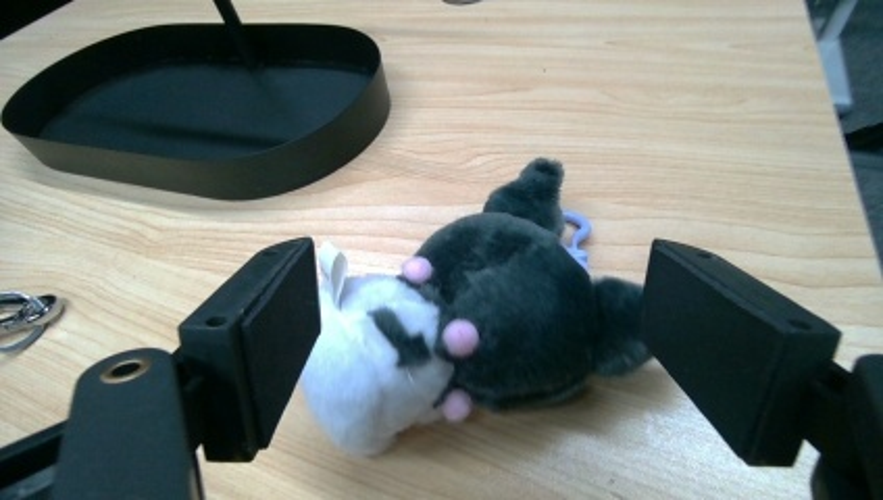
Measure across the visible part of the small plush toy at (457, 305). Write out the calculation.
Real size ≈ 6.3 cm
Endpoints: (429, 239), (501, 410)
Size in the image = √((501 - 429)² + (410 - 239)²) = 186 px
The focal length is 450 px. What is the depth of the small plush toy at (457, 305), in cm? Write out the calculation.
Distance from the camera = focal length · real size / size in the image = 450 · 6.3 / 186 = 15.2 cm
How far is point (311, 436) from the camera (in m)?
0.167
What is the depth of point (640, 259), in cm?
19.5
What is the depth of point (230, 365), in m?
0.065
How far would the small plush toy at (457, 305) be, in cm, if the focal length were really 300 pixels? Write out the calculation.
Distance from the camera = focal length · real size / size in the image = 300 · 6.3 / 186 = 10.2 cm
